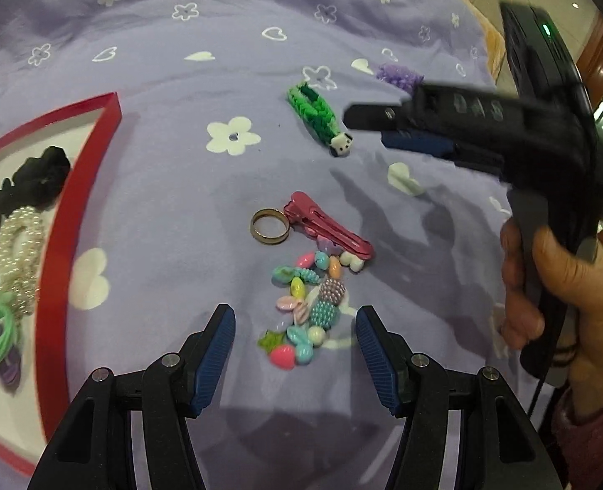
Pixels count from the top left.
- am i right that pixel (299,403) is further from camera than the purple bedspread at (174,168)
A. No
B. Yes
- A
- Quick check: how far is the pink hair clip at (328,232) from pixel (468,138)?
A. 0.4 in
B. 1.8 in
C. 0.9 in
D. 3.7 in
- D
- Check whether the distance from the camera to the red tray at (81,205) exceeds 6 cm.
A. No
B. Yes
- B
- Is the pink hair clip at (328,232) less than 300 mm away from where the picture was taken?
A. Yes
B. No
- A
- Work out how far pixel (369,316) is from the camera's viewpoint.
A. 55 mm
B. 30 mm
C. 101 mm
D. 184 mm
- C
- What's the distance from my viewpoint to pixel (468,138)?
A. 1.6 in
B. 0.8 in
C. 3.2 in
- C
